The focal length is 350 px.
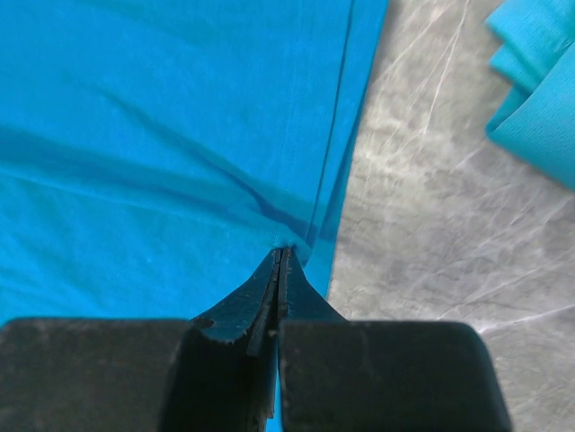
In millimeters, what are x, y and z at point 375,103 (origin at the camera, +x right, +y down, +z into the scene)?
(37, -50, 158)

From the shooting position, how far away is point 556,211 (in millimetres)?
162

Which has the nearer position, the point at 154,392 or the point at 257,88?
the point at 154,392

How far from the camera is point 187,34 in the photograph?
0.519 ft

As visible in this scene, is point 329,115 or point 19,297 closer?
point 329,115

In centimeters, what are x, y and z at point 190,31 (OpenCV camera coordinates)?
(-4.7, -8.2, 15.7)

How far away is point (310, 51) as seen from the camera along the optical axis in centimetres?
15.3

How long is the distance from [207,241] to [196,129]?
6.0 cm

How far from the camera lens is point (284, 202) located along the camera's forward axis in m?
0.177

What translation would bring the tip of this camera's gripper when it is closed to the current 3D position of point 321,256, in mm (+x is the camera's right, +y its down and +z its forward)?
(19, 4, 37)

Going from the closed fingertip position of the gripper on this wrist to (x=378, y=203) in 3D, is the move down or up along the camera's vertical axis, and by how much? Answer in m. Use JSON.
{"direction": "up", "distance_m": 0.023}

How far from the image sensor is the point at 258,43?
0.155 m

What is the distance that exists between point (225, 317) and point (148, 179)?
0.128m

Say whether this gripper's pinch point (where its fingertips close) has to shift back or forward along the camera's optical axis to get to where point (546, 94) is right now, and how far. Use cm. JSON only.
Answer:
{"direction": "back", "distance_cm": 2.4}

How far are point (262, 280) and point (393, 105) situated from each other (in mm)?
100

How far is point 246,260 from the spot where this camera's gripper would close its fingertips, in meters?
0.049

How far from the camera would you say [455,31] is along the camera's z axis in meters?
0.144

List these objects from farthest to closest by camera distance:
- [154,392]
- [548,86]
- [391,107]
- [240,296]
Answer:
1. [391,107]
2. [548,86]
3. [240,296]
4. [154,392]

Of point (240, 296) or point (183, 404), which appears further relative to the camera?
point (240, 296)

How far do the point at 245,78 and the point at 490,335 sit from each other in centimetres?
18.2

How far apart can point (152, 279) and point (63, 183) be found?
0.072 meters

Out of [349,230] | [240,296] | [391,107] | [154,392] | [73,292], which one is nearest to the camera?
[154,392]

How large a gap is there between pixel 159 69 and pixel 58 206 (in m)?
0.101

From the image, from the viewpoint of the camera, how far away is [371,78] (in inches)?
6.11

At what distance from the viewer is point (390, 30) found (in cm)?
14.8

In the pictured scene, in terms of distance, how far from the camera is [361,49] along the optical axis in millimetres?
150

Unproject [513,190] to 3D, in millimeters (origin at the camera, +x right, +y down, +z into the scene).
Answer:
(101, -11, 162)
